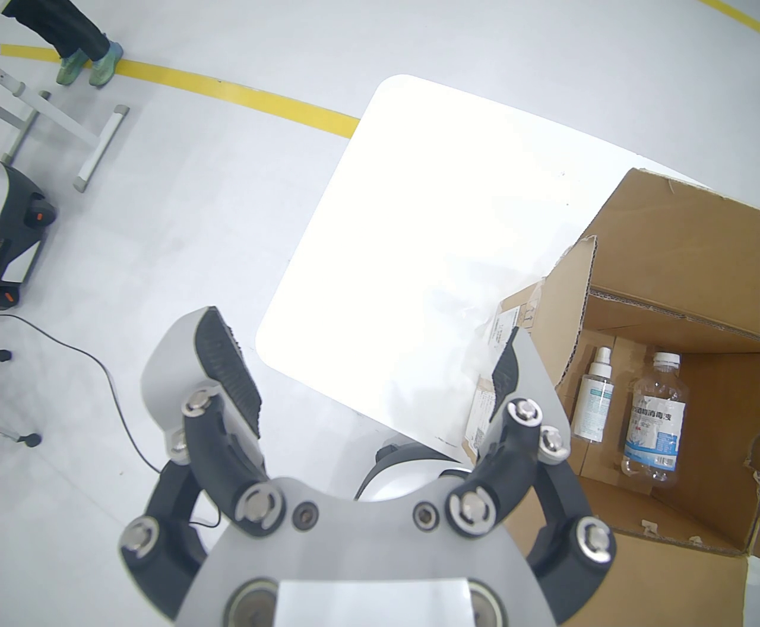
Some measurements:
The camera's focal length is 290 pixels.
The scene depth at the white cap is 37.0 cm.
Relative to the camera, the small white spray bottle sits at a depth of 38.8 cm.
The actual length of the small white spray bottle is close to 13.6 cm.
